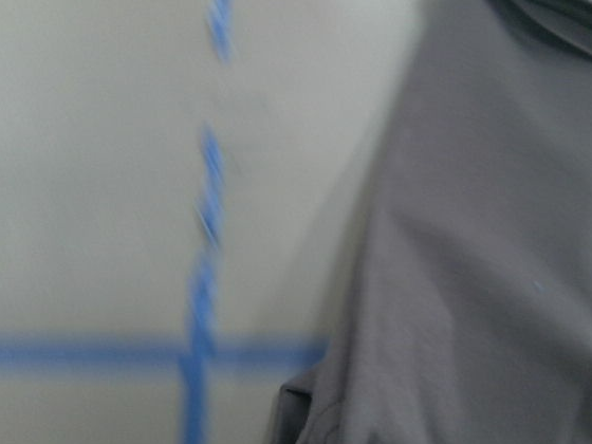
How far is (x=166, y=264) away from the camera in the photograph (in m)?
0.209

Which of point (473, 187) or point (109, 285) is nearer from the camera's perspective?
point (109, 285)

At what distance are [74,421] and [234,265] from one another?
0.279 feet

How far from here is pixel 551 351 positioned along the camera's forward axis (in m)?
0.208

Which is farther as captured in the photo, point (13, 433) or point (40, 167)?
point (40, 167)

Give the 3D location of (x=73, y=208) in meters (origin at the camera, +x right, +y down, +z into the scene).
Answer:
(-0.096, -0.006, 0.215)

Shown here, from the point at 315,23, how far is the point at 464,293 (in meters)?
0.155

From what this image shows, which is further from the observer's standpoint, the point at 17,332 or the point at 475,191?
the point at 475,191

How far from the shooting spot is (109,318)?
20.0 centimetres

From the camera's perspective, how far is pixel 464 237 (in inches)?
8.70

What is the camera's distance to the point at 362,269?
212 millimetres

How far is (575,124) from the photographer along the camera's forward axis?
25.4cm

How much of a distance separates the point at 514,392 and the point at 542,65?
173mm

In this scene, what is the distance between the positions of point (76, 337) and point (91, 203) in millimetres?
58

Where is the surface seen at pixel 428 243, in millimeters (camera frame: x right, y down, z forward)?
(59, 10, 219)

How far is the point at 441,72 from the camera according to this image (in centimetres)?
25.6

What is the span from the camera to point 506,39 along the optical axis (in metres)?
0.267

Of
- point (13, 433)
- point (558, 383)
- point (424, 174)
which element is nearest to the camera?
point (13, 433)

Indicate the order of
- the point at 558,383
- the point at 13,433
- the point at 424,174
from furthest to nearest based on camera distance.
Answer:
the point at 424,174, the point at 558,383, the point at 13,433

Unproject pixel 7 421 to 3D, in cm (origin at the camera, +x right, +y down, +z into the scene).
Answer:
(-10.9, 7.5, 18.5)

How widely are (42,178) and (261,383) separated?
0.131 m

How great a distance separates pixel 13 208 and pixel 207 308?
0.095 m

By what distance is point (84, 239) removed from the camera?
0.211 meters
